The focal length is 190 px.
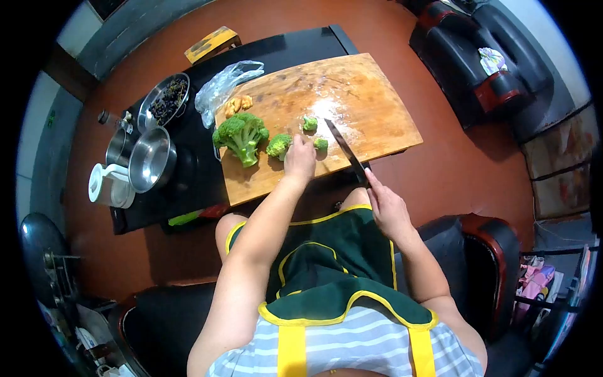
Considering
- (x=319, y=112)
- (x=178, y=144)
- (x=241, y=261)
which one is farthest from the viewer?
(x=178, y=144)

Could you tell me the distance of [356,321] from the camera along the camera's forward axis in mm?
199

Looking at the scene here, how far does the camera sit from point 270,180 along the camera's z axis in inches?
19.04

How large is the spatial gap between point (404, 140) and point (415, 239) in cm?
30.0

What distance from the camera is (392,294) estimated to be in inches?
9.43

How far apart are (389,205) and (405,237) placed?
6.7 cm

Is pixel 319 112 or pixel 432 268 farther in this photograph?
pixel 319 112

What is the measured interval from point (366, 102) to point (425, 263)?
0.45 metres

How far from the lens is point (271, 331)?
181 mm

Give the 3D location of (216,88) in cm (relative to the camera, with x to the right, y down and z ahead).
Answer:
(-29.5, -31.8, 49.6)

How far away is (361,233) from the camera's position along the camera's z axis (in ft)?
1.54

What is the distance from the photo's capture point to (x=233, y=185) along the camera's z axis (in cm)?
49.0

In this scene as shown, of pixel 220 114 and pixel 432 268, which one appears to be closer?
pixel 432 268

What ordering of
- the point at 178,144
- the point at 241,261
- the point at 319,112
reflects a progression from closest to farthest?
the point at 241,261 < the point at 319,112 < the point at 178,144

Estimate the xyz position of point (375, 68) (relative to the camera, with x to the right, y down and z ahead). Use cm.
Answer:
(22.3, -41.2, 54.1)

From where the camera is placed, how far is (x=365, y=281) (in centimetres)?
25.8

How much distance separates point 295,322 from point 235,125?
38.5cm

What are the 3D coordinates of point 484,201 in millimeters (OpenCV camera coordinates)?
(1320, 89, 1020)

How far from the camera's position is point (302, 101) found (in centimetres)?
52.0

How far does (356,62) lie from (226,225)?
2.153 feet

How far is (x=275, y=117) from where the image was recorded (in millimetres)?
517

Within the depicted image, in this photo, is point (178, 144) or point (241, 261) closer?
point (241, 261)

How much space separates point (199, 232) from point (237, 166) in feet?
2.33
